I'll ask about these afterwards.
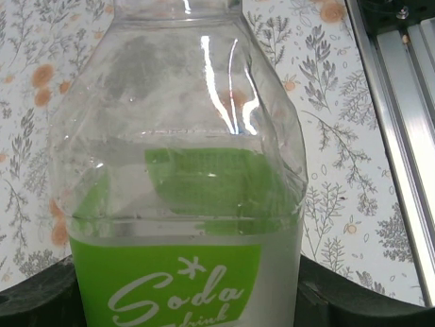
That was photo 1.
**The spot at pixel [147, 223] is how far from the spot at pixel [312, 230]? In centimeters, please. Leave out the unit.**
31.3

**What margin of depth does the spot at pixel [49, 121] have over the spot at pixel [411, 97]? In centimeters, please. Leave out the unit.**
12.2

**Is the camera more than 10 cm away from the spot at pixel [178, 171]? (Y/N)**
N

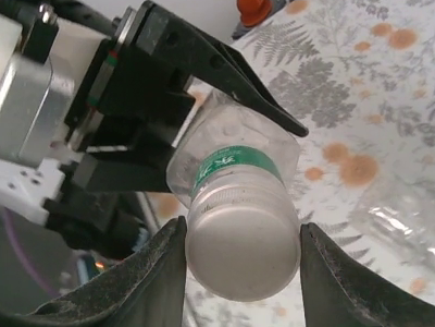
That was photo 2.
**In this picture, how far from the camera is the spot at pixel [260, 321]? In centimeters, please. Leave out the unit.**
45.5

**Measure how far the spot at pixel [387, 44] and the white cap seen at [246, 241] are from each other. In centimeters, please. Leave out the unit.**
54.8

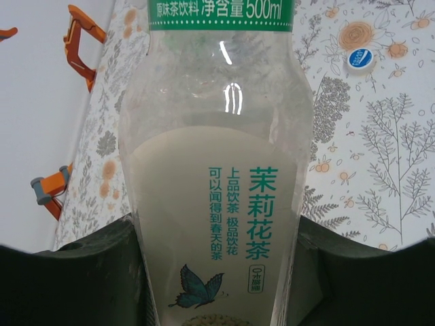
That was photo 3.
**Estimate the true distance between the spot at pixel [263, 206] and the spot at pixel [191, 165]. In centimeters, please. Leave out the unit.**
2.2

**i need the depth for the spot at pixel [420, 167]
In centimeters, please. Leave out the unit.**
28.5

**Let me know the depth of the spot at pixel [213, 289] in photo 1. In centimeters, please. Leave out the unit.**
7.3

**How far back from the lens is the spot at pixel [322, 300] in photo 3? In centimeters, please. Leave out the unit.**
7.0

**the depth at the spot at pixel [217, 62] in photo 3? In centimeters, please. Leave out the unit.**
6.6

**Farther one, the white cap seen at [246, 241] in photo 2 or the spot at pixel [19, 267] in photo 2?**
spot at pixel [19, 267] in photo 2

